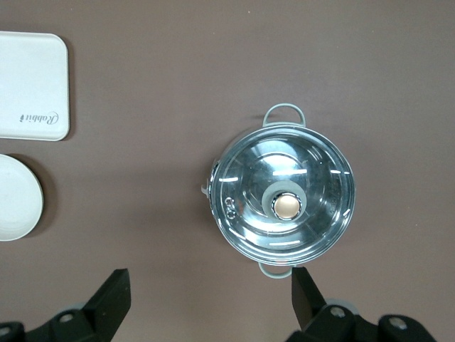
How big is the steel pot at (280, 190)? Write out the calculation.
Physical size ~ 24.2 cm
Edge pixels: (230, 244), (333, 144)
Size in the image = sqrt((333 - 230)**2 + (244 - 144)**2) = 144 px
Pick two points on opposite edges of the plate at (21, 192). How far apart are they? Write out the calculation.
Physical size ~ 16.8 cm
Edge pixels: (21, 163), (21, 236)
Size in the image = 236 - 163 = 73 px
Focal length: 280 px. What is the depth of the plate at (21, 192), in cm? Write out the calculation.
Depth = focal length * physical size / size in the image = 280 * 16.8 / 73 = 64.4 cm
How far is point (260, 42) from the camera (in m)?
0.554
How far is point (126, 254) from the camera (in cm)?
63.6
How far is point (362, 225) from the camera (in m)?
0.596
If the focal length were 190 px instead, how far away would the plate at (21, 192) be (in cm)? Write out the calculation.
Depth = focal length * physical size / size in the image = 190 * 16.8 / 73 = 43.7 cm
